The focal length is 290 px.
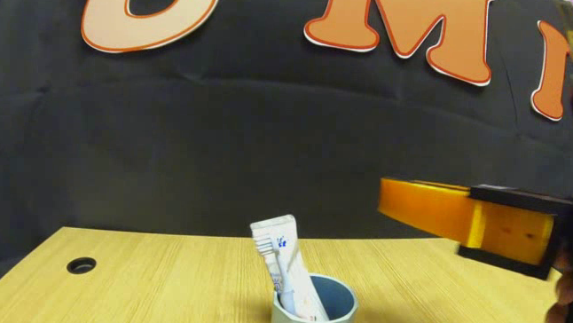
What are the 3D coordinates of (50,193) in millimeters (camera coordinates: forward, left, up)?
(444, 499, -44)

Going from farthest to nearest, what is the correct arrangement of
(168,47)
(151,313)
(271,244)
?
1. (168,47)
2. (151,313)
3. (271,244)

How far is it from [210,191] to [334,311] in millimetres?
336

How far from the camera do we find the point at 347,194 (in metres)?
0.539

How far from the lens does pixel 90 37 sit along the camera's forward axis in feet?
1.225

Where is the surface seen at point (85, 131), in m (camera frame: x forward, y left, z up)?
(0.428, 0.366, 0.081)

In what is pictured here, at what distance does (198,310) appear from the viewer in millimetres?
314

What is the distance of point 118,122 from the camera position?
435 mm

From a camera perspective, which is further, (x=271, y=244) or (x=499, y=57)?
(x=499, y=57)

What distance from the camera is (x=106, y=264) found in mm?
384

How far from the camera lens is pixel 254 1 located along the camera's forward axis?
40.1cm

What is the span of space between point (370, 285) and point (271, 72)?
1.389 feet

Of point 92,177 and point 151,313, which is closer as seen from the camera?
point 151,313

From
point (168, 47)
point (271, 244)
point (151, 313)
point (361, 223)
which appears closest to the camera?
point (271, 244)

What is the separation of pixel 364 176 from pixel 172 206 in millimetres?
374

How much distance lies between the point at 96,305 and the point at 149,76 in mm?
408

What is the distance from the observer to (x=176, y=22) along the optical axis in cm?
39.4

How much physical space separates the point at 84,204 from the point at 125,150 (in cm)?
17.0

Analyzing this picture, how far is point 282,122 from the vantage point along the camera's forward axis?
1.569ft

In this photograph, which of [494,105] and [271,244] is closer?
[271,244]

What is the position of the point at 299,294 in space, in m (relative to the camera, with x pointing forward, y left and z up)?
(0.209, -0.010, -0.123)

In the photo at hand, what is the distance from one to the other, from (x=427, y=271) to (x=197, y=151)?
0.486 metres

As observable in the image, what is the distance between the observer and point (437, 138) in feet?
1.709
